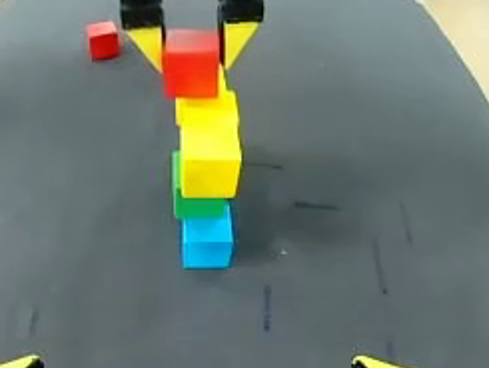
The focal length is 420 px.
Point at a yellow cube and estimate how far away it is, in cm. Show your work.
Location: (210, 155)
Edges: (210, 121), (210, 197)
Apparent size = 197 - 121 = 76 px
Actual size: about 4.1 cm
Depth = focal length * actual size / apparent size = 420 * 4.1 / 76 = 22.7 cm
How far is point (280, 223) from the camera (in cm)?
30.1
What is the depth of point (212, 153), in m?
0.215
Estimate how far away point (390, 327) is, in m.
0.254
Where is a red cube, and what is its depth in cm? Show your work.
Location: (192, 51)
Edges: (162, 64), (218, 64)
Apparent size = 218 - 162 = 56 px
Actual size: about 3.0 cm
Depth = focal length * actual size / apparent size = 420 * 3.0 / 56 = 22.5 cm
